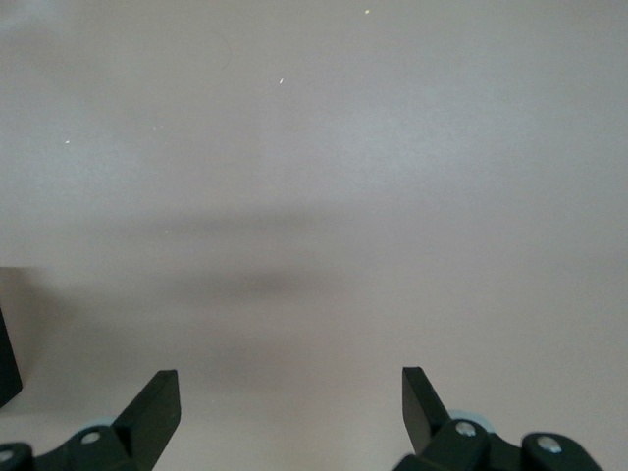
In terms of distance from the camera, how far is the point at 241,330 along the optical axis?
23.81 inches

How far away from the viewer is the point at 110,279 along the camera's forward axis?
601 mm

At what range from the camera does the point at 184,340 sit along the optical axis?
2.010 feet

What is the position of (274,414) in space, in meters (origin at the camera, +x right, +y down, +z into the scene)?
(-0.070, 0.294, 0.627)

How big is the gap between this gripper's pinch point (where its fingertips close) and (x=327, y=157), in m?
0.428

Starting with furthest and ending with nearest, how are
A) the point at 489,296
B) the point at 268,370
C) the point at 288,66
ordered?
the point at 268,370, the point at 489,296, the point at 288,66

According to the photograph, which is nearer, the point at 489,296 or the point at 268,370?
the point at 489,296

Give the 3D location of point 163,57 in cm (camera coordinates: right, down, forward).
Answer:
(-22.0, -25.8, 54.1)

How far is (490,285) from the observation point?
0.572m

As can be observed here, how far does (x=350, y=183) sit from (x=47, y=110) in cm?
46.6

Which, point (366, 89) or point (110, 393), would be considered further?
point (110, 393)

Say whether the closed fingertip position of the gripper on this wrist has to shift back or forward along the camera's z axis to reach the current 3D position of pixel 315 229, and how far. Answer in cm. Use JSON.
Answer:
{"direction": "forward", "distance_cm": 40.9}

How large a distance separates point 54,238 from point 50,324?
14.6cm

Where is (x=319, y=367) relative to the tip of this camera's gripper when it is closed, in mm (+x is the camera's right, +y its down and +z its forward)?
(15, 150, 445)

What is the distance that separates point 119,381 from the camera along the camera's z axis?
63.1 cm

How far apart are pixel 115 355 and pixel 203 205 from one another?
297 mm

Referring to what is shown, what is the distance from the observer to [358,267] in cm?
57.9

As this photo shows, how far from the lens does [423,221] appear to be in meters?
0.562

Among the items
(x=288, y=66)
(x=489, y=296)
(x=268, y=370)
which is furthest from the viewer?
(x=268, y=370)

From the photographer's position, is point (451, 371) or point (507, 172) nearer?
point (507, 172)

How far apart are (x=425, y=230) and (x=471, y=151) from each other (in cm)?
12.9

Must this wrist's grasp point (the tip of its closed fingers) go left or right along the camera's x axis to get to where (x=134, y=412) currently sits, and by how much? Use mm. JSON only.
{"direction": "left", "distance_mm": 46}

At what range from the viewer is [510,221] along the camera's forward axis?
1.822 ft

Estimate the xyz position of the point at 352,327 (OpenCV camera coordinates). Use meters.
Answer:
(0.057, 0.141, 0.595)

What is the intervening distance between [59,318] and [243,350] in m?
0.310

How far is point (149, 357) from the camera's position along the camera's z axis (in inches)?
24.45

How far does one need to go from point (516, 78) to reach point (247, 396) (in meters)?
0.630
